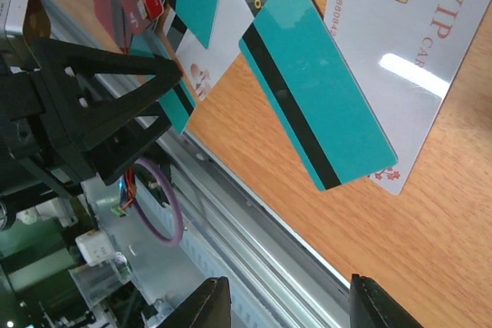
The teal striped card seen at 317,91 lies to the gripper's right.
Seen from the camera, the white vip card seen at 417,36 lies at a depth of 112mm.
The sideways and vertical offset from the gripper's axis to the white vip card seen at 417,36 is 40mm right and 61mm up.
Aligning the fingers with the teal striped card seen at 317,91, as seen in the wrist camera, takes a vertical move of 36mm up.
